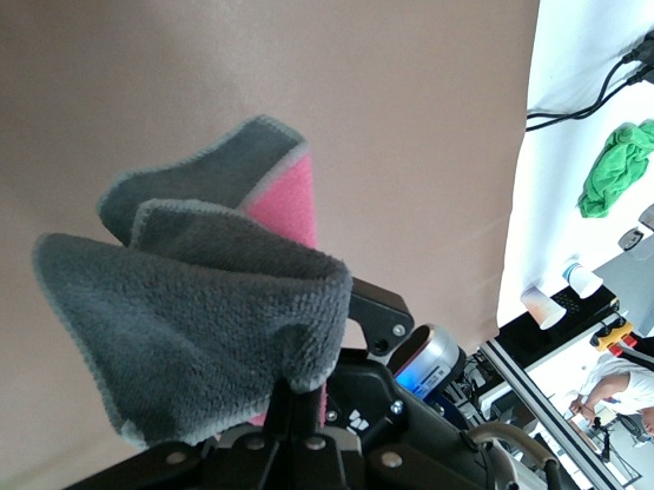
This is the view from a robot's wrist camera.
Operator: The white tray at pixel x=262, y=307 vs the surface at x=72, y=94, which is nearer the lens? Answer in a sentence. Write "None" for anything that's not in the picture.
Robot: None
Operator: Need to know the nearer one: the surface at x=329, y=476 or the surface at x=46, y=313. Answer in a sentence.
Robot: Out of the surface at x=329, y=476 and the surface at x=46, y=313, closest to the camera is the surface at x=329, y=476.
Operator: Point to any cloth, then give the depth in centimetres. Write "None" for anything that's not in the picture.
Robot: x=198, y=318, 15 centimeters
